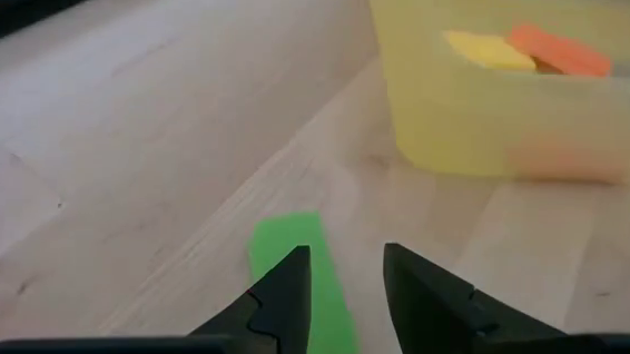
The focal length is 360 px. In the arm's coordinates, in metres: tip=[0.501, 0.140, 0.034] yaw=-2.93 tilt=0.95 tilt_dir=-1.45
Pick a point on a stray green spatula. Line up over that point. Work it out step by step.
Stray green spatula: pixel (328, 307)
Spot straight below the gripper: (325, 293)
Offset right in the picture: about 0.001 m
Offset up in the picture: about -0.005 m
Picture right, in the arm's axes = (cos(yaw), sin(yaw)) = (cos(-2.93), sin(-2.93)) = (-0.978, -0.210)
Picture up, in the arm's axes = (-sin(yaw), cos(yaw)) = (0.210, -0.978)
Move = offset right * picture right + offset up * picture up = 0.001 * (-0.978, -0.210) + (-0.005) * (0.210, -0.978) = (-0.002, 0.005) m
Goal = tip + move = (0.501, 0.140) + (-0.002, 0.005) = (0.499, 0.145) m
Length of the move = sqrt((-0.002)^2 + 0.005^2) = 0.005 m
Lined up before moving (within 0.02 m)? 0.005 < 0.02, so yes
